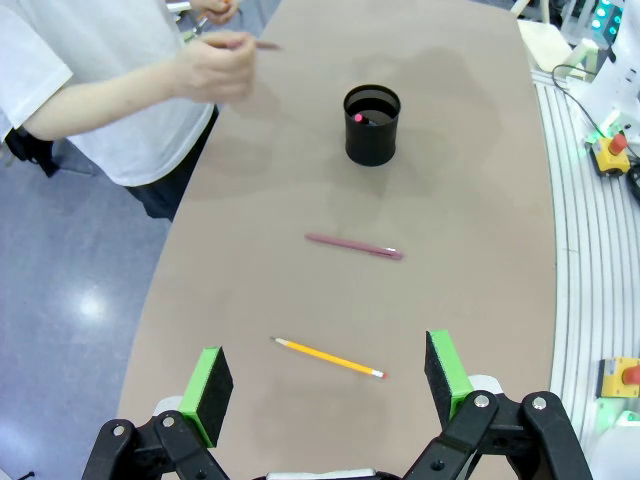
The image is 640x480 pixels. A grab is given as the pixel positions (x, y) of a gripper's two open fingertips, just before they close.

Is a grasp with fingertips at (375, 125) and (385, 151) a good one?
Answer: Yes

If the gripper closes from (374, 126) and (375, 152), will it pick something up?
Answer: Yes

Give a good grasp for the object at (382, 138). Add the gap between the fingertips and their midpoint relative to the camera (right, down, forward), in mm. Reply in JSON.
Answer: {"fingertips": [[343, 135], [402, 132]], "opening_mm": 87, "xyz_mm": [73, -165, 502]}

